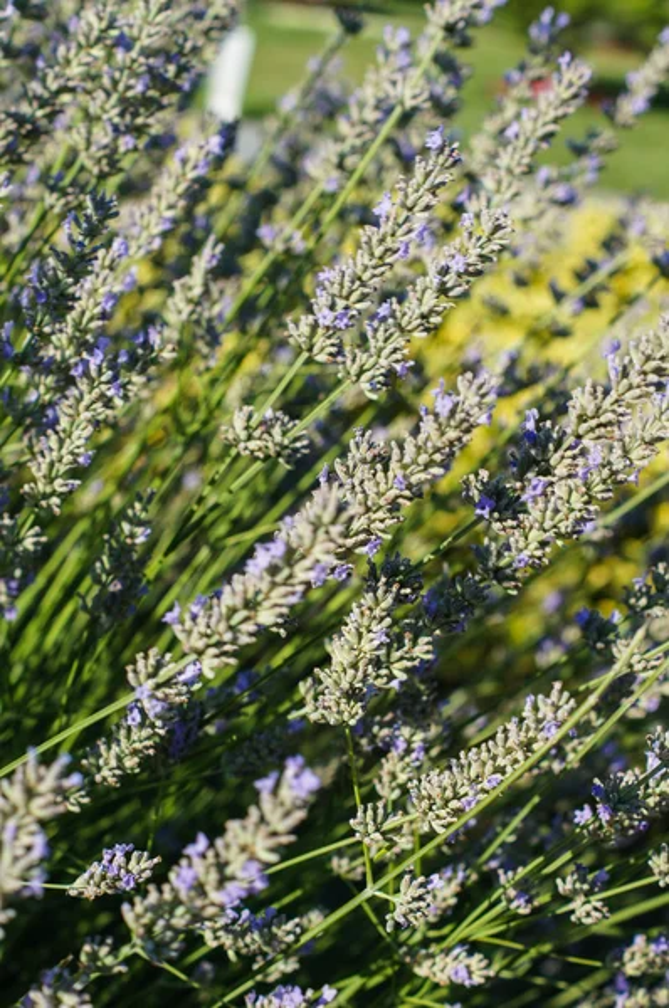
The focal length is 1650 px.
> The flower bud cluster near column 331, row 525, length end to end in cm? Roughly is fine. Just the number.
8
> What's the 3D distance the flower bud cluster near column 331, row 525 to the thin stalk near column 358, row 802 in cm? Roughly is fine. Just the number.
8
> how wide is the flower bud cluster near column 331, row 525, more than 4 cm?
No
